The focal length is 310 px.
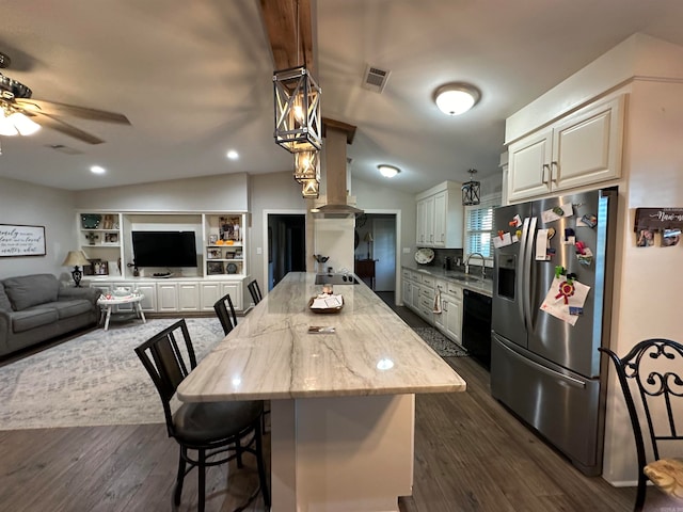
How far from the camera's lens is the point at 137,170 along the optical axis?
185 inches

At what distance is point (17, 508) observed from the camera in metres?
1.63

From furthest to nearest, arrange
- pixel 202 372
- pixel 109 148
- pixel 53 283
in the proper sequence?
1. pixel 53 283
2. pixel 109 148
3. pixel 202 372

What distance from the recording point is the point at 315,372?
3.97 feet

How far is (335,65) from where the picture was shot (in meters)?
2.44

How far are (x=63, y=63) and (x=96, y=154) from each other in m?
2.08

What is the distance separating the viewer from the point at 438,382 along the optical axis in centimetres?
112

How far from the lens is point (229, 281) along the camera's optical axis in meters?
5.54

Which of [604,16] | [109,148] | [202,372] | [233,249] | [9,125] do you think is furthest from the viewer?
[233,249]

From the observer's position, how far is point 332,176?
3848 millimetres

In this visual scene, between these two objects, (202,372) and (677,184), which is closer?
(202,372)

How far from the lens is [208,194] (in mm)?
5586

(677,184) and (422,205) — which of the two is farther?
(422,205)

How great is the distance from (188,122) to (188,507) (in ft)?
10.8

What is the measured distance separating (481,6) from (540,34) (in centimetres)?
41

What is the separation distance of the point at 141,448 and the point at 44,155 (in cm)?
371

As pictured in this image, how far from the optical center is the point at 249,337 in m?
1.65

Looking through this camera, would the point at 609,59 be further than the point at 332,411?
Yes

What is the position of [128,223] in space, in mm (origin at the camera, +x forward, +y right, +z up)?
(5676, -3935, 602)

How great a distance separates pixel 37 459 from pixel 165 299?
369 centimetres

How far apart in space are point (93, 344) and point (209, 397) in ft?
14.0

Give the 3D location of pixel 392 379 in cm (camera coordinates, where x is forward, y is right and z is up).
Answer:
(115, 19, -46)

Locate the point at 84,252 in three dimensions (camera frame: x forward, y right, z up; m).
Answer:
(5.58, -4.67, 0.07)
